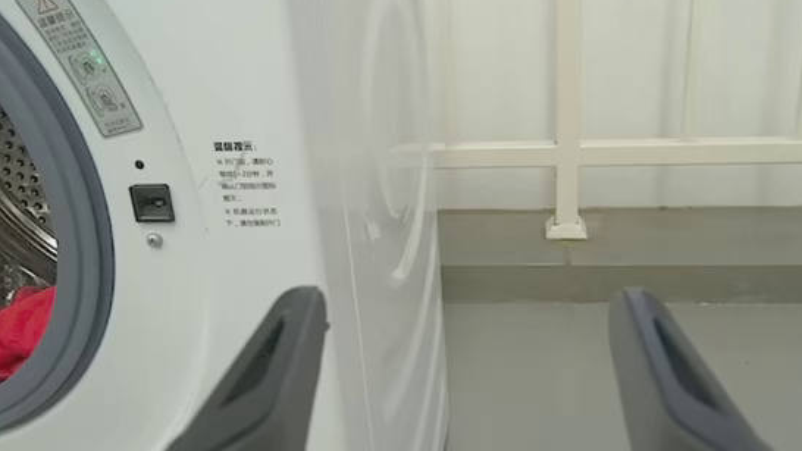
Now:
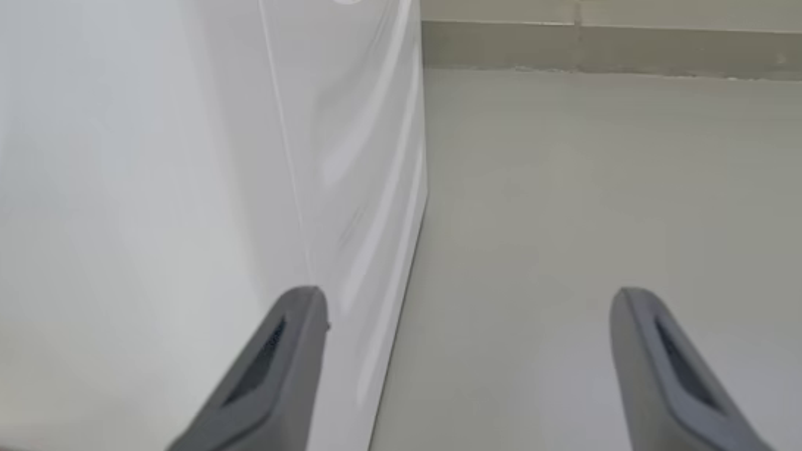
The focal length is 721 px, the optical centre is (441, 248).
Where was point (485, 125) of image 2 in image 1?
[495, 352]
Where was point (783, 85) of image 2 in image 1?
[749, 307]
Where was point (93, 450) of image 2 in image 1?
out of view
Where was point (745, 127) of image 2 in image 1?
[719, 345]
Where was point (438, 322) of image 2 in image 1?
out of view
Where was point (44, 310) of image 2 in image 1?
out of view
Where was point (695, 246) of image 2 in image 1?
out of view
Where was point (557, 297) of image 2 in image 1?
out of view
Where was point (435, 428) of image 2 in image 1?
out of view
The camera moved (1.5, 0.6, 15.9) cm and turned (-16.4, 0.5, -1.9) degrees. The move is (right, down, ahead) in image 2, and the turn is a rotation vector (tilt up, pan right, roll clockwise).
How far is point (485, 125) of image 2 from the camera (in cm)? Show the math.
Same point in image 1: (495, 352)
Lens distortion: small
Without the rotation = (495, 352) rotated by (16.4, -0.5, 1.9) degrees = (489, 146)
Parallax in y = 146 − 125 = 21 px
Pixels from centre = 146 − 248 = -102 px
Depth = (focal length × move down − pixels from centre × move ahead) ÷ parallax = (721 × 0.6 − (-102) × 15.9) ÷ 21 = (432.6 − (-1621.8)) ÷ 21 = 2054.4 ÷ 21 = 97.8 cm
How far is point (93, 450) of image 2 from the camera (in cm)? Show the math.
Same point in image 1: out of view, so can't triangulate
Estimated depth ≈ 40.8 cm
